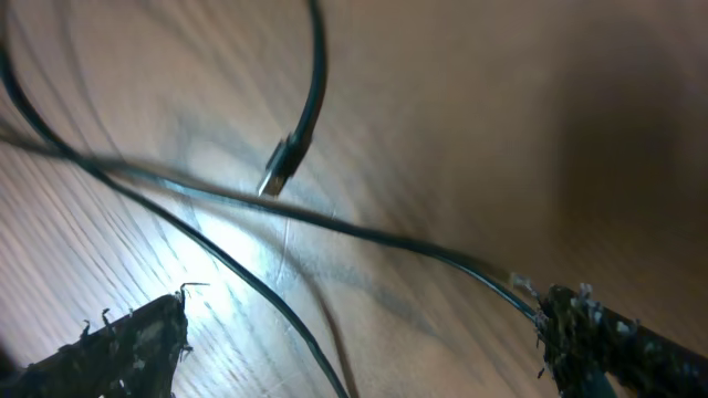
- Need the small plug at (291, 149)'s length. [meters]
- 0.033m
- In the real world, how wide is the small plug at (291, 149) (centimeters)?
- 1.6cm
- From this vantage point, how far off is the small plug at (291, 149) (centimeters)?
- 19.2cm
